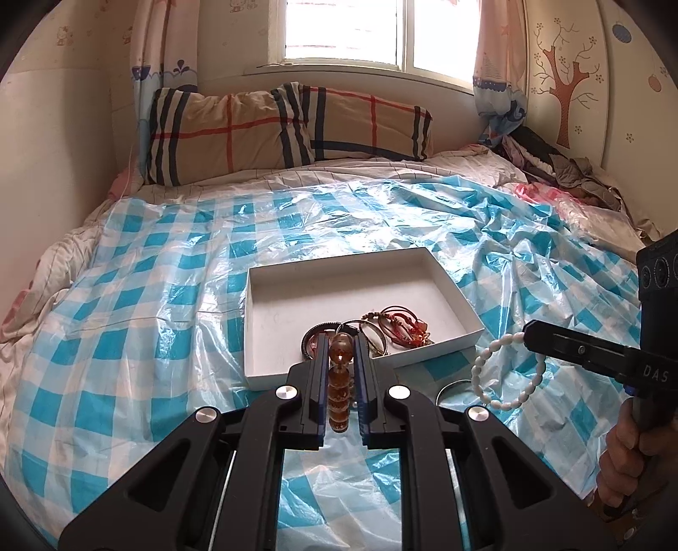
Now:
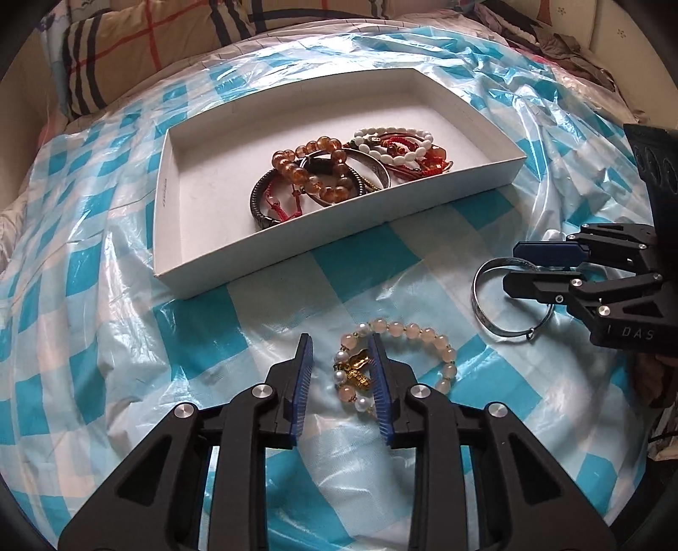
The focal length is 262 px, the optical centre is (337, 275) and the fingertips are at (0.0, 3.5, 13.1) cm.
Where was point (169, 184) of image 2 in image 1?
[249, 313]
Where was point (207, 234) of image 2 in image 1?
[271, 356]
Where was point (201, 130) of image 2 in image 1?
[272, 276]
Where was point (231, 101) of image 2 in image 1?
[294, 258]
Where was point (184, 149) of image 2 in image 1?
[257, 285]
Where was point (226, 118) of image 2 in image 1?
[290, 273]
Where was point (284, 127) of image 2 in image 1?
[330, 289]
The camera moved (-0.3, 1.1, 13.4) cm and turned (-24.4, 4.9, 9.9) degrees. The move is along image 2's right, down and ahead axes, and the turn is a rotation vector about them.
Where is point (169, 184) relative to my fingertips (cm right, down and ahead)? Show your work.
In image 1: (249, 313)
Lens distortion: too large to triangulate
Depth by eye ~ 17.5 cm
Right of the camera ~ -13.9 cm
Down from the camera ~ -7.6 cm
From the fingertips = (right, down, depth) - fingertips = (-13.9, -7.6, 17.5) - (0.0, 3.5, 13.1) = (-13.9, -11.1, 4.4) cm
Between the fingers? no
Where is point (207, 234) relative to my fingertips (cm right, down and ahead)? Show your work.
In image 1: (271, 356)
Lens distortion: too large to triangulate
Depth by eye ~ 17.2 cm
Right of the camera ~ -9.4 cm
Down from the camera ~ -3.0 cm
From the fingertips = (right, down, depth) - fingertips = (-9.4, -3.0, 17.2) - (0.0, 3.5, 13.1) = (-9.4, -6.5, 4.1) cm
Between the fingers? no
